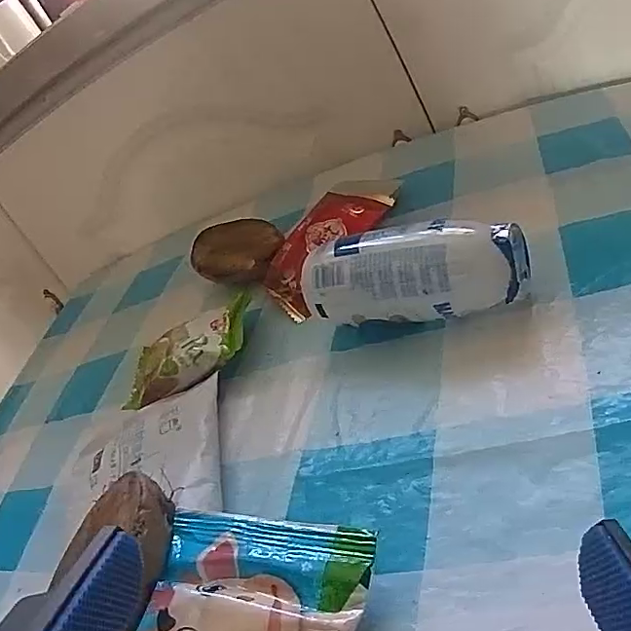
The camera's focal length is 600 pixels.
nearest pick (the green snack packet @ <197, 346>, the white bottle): The white bottle
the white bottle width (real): 39 millimetres
